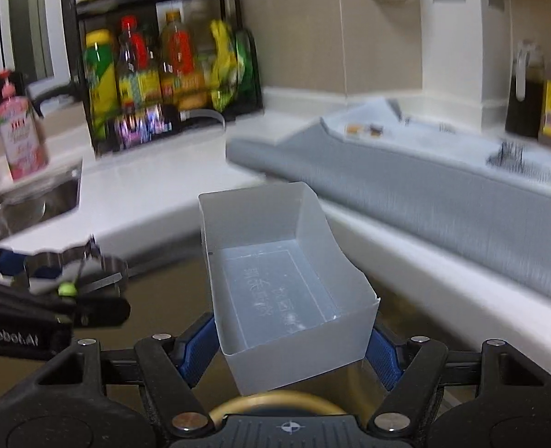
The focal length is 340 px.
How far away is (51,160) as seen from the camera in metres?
0.76

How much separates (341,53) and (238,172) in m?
0.31

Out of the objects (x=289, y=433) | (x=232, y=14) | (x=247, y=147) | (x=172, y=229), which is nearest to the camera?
(x=289, y=433)

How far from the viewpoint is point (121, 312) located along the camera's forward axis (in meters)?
0.18

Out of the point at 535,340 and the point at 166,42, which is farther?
the point at 166,42

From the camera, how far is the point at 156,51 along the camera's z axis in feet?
2.27

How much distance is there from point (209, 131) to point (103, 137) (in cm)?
23.8

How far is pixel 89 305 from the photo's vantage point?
16.4 cm

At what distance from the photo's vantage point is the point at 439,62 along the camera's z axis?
60.3cm

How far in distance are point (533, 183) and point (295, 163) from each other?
28.3cm

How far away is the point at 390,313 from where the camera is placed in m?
0.32

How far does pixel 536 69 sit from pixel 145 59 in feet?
2.63

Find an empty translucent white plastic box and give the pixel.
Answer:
(277,274)

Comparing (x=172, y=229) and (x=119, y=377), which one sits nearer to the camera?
(x=119, y=377)

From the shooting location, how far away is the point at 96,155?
665 mm

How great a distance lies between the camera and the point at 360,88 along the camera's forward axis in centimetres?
59.3

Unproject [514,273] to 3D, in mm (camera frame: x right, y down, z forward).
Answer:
(164, 32, 192)

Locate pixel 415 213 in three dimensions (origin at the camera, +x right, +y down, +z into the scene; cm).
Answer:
(11.3, -1.0, 26.0)
